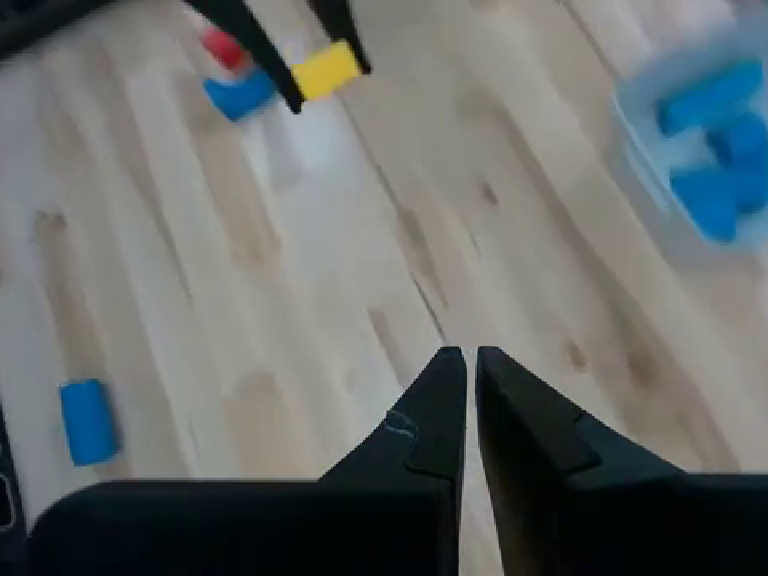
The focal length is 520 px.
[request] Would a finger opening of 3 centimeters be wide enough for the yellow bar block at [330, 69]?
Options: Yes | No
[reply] Yes
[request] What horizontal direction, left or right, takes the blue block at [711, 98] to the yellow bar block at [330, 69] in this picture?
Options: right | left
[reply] left
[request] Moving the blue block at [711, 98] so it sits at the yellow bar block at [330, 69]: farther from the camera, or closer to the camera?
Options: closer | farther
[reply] closer
